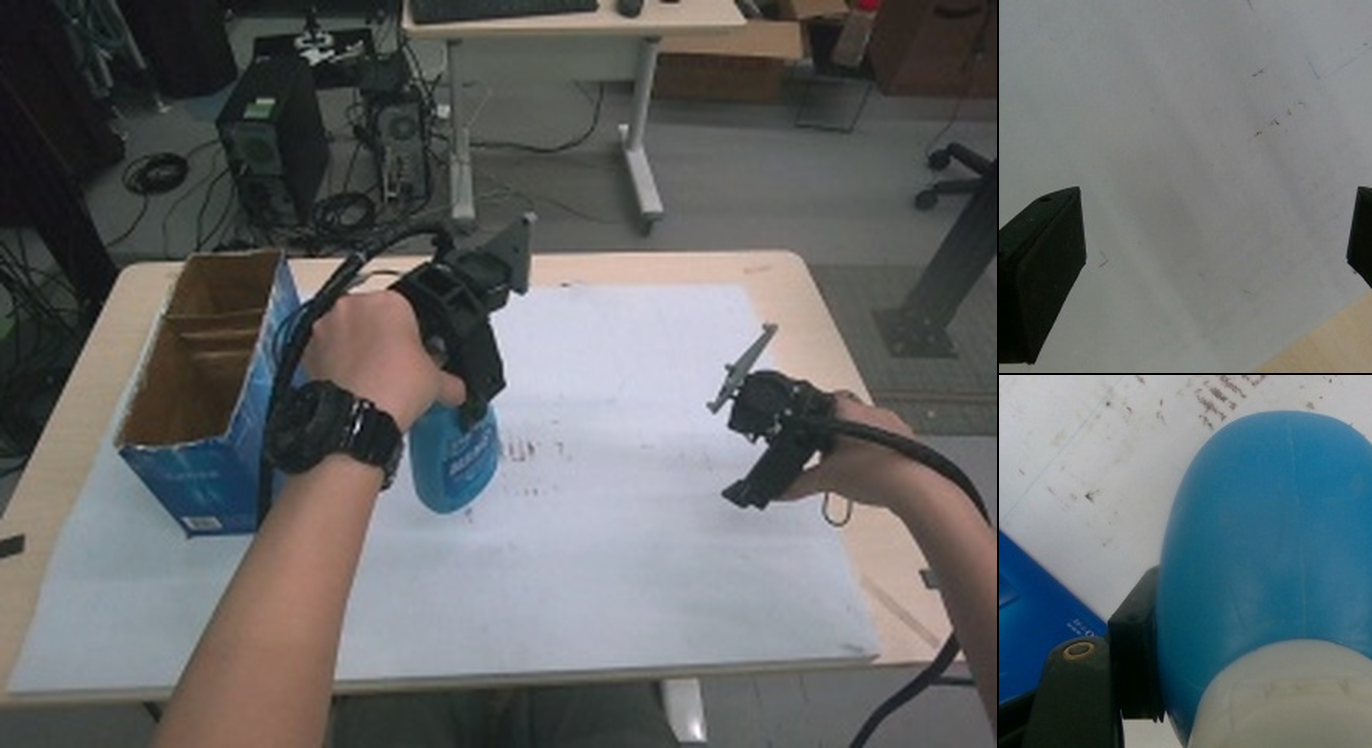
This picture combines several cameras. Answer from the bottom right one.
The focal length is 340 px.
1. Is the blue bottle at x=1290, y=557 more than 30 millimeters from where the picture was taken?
yes
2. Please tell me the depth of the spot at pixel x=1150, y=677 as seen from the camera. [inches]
approx. 3.1 inches
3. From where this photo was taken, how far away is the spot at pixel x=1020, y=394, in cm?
approx. 28.6 centimeters
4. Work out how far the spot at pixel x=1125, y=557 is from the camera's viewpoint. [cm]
approx. 31.2 centimeters
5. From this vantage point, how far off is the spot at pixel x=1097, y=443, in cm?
approx. 28.7 centimeters
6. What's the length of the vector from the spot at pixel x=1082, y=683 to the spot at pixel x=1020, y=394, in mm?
approx. 291 millimeters
